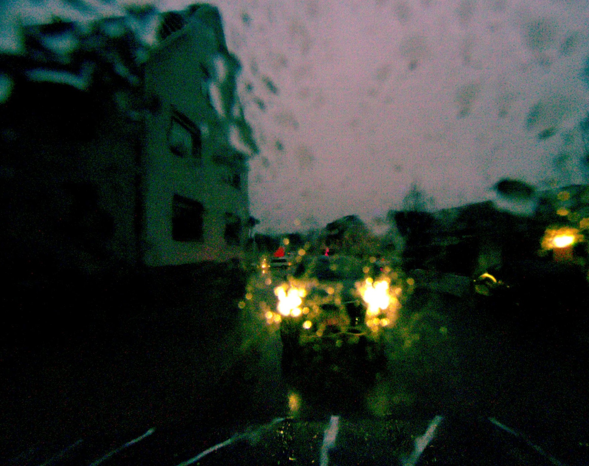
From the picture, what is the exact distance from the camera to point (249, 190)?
17.3 metres

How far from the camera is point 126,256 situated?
903 cm

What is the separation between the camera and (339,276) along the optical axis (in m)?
7.88

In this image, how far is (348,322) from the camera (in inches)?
182

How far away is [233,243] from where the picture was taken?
601 inches

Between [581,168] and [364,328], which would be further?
[581,168]

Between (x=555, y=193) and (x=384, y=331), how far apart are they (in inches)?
1993

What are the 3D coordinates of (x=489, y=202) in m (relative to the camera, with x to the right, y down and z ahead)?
(30.74, -4.77, 45.37)

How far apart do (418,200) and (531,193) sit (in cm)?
3690

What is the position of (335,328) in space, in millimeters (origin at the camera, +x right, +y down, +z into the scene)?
(634, 1478, 4589)

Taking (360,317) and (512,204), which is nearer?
(360,317)

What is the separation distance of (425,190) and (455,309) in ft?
38.5

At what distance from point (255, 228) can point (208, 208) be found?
4.08m

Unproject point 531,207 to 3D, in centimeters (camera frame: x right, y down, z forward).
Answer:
(2950, -320, 3512)

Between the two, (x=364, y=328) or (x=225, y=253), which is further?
(x=225, y=253)

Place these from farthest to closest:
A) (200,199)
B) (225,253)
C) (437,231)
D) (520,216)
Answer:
1. (437,231)
2. (520,216)
3. (225,253)
4. (200,199)

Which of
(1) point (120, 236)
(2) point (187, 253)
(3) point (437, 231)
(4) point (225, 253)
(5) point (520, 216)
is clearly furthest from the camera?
(3) point (437, 231)

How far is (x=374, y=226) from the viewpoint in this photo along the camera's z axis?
241ft

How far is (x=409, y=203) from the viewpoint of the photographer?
19832mm

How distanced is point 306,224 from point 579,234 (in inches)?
1452

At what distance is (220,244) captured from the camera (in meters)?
13.5

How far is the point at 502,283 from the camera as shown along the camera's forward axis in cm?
897

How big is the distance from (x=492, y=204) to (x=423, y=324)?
153 ft
